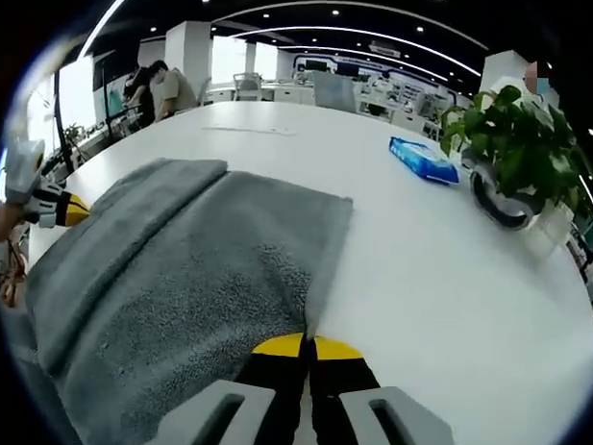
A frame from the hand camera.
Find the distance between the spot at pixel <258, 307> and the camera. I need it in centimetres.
11.5 cm
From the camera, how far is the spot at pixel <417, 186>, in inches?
11.6 in
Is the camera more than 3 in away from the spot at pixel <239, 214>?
yes
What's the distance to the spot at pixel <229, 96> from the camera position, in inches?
98.9 in
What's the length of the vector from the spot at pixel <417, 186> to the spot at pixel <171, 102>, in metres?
2.067 m
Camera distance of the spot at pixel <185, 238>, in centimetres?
15.7 cm
